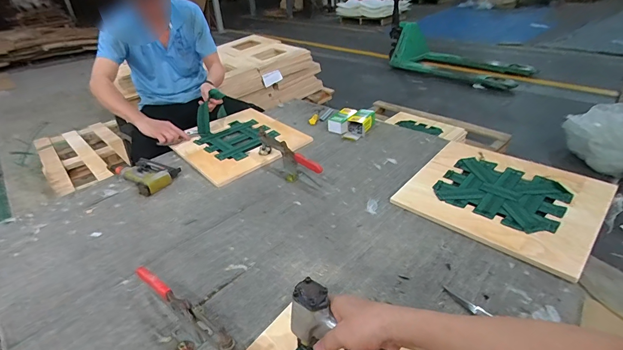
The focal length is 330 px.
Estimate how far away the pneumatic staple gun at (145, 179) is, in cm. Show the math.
Edge pixels: (110, 167), (171, 183)
Real size: about 20.3 cm
Apparent size = sqrt((171 - 110)^2 + (183 - 167)^2) = 63 px
Distance from the camera = focal length * real size / apparent size = 330 * 20.3 / 63 = 106.3 cm
